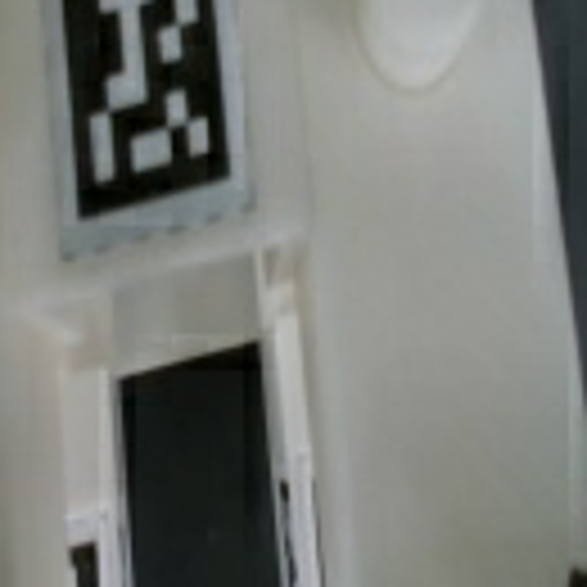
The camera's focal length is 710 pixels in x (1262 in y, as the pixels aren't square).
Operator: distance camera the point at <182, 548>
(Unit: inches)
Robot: Around 8.6 in.
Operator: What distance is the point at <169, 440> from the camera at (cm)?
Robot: 20.9 cm from the camera.
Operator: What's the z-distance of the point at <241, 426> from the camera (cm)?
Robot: The depth is 21.2 cm.
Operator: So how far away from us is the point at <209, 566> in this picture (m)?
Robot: Maybe 0.221 m.
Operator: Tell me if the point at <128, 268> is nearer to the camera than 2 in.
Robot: No.
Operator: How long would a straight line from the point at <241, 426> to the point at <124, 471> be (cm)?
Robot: Estimated: 3.6 cm.
